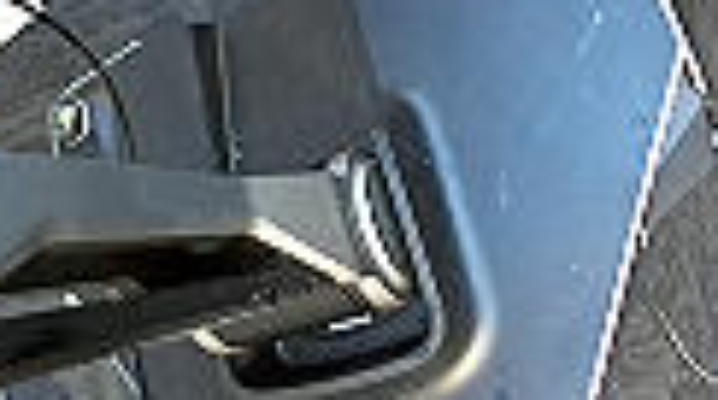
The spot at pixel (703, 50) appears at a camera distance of 602 millimetres.
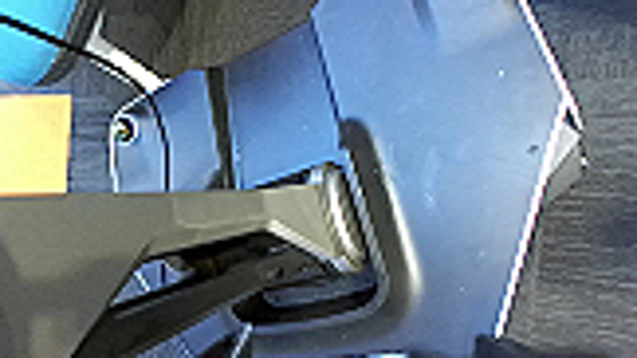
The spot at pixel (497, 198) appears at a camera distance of 373 millimetres.
